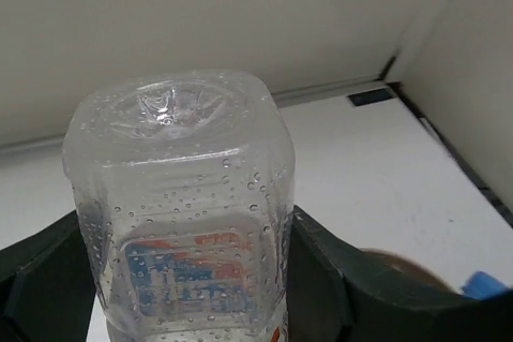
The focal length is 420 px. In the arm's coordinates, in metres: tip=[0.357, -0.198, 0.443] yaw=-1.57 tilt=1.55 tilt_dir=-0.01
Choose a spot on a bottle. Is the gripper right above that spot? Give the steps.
Bottle: pixel (178, 161)
Spot straight below the gripper: (192, 213)
Gap right in the picture ≈ -0.008 m
Gap up in the picture ≈ -0.006 m (as if seen from straight overhead; perspective puts the point's pixel above the landing spot)
Picture right, in the arm's axes = (cos(yaw), sin(yaw)) = (cos(-1.57), sin(-1.57)) = (0.001, -1.000)
Picture up, in the arm's axes = (-sin(yaw), cos(yaw)) = (1.000, 0.001)
Move = gap right × picture right + gap up × picture up = -0.008 × (0.001, -1.000) + (-0.006) × (1.000, 0.001) = (-0.006, 0.008) m
Target = tip + move = (0.357, -0.198) + (-0.006, 0.008) = (0.351, -0.190) m
Distance to move = √((-0.006)² + 0.008²) = 0.010 m
Lined up (within 0.02 m)? 0.010 < 0.02, so yes
